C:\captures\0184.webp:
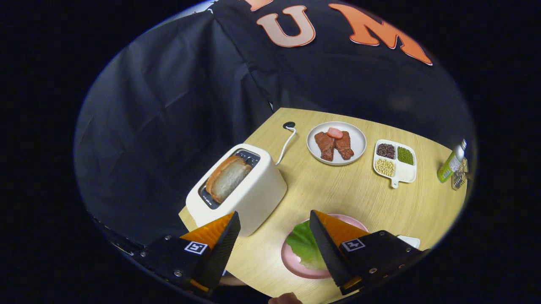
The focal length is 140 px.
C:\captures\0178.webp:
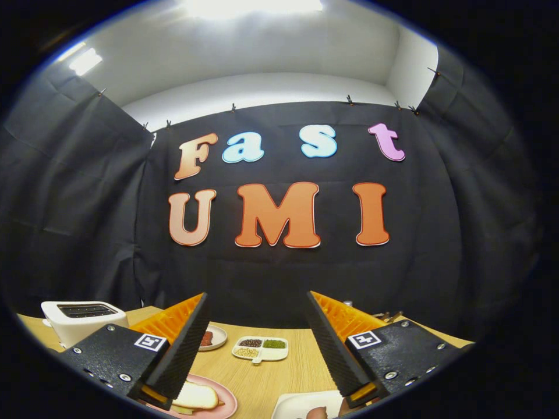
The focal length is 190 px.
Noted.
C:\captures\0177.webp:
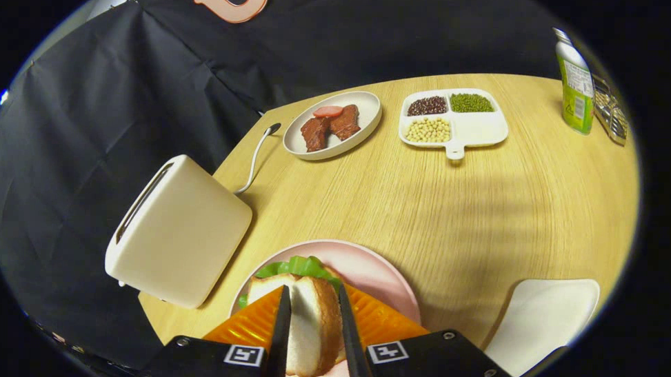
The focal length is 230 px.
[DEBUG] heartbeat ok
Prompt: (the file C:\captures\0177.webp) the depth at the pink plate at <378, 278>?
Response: Looks like 18.4cm.

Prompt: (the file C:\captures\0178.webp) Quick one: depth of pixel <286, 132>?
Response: I'd say 102.7cm.

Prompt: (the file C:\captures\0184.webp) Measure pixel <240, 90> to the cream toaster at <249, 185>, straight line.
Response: My estimate is 84.0cm.

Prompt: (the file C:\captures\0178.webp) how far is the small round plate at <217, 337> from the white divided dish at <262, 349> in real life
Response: 16.7cm or so.

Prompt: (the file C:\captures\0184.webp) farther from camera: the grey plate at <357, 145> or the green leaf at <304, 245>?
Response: Looks like the grey plate.

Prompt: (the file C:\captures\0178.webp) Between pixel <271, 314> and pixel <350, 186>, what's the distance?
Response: roughly 76.7cm

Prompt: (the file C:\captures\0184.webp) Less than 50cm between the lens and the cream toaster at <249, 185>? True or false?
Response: True

